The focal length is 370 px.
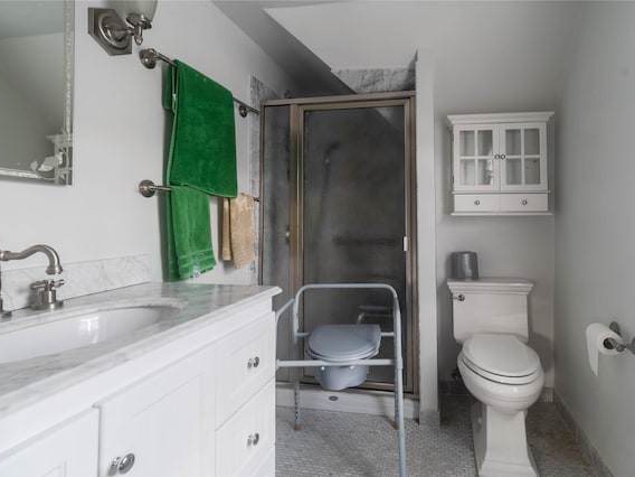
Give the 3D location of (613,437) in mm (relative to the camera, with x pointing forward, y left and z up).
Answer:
(1484, -1217, -816)

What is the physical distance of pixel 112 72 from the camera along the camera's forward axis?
134cm

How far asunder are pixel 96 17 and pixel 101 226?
2.25ft

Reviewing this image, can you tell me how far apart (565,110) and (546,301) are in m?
1.17

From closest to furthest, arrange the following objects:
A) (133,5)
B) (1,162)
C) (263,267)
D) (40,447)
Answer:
(40,447) → (1,162) → (133,5) → (263,267)

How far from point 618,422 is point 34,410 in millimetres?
1899

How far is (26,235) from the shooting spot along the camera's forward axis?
1047 mm

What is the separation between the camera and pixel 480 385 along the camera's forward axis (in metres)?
1.66

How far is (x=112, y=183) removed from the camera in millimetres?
1345

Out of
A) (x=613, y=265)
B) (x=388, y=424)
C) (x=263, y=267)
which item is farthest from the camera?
(x=263, y=267)

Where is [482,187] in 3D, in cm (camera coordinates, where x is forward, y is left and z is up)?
(222, -100, 31)

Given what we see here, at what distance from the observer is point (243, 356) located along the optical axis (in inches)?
40.8

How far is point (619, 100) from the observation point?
1438mm

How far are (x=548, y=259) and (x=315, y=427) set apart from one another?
5.75 ft

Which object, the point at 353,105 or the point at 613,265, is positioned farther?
the point at 353,105

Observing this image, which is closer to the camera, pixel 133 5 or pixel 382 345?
pixel 133 5

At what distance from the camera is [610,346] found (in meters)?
1.37

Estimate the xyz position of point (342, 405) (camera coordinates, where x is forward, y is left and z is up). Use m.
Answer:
(2.23, -0.15, -1.01)

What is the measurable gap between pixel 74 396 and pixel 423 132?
1970 mm

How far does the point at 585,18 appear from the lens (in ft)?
5.89

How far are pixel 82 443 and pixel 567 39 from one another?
262cm

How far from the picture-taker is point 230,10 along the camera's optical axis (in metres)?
2.07
